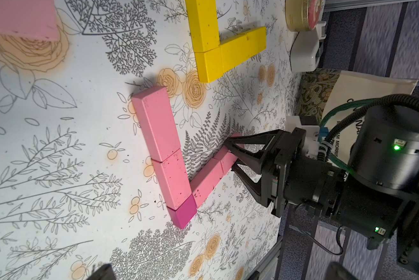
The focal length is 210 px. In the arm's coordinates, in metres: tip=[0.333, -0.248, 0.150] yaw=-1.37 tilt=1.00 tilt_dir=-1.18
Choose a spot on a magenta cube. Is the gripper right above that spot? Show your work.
Magenta cube: at (183, 214)
Spot straight below the gripper: (76, 193)
Gap right in the image ≈ 0.096 m
Gap up in the image ≈ -0.064 m
Image right, in the arm's axes = (cos(yaw), sin(yaw)) = (cos(-1.37), sin(-1.37)) = (0.199, -0.980)
Image up, in the arm's axes = (-sin(yaw), cos(yaw)) = (0.980, 0.199)
Move = gap right × image right + gap up × image up = 0.096 × (0.199, -0.980) + (-0.064) × (0.980, 0.199) = (-0.044, -0.107) m
New position = tip + move = (0.333, -0.248) + (-0.044, -0.107) = (0.289, -0.355) m
Length of the move = √((-0.044)² + (-0.107)²) = 0.116 m
Lined up (within 0.02 m)? 0.116 ≥ 0.02, so no
